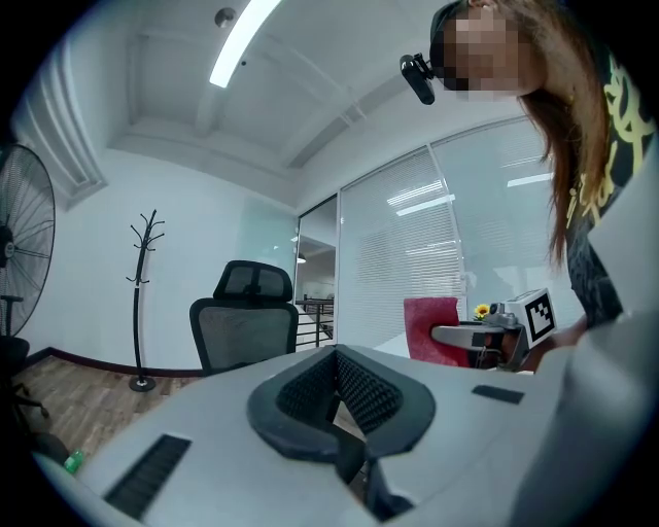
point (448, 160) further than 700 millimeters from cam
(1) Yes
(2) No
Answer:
(1) Yes
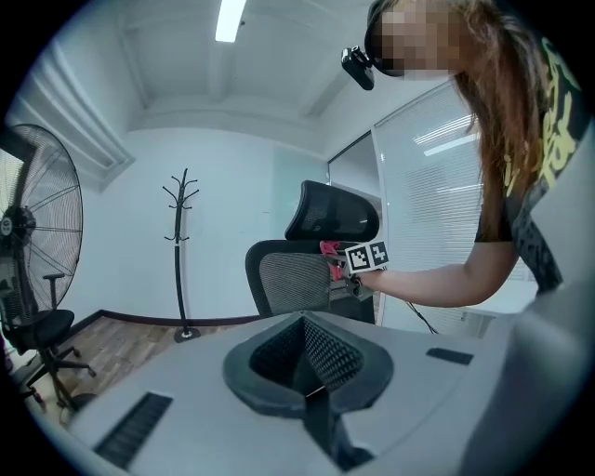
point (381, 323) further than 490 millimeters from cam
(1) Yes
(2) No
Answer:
(1) Yes
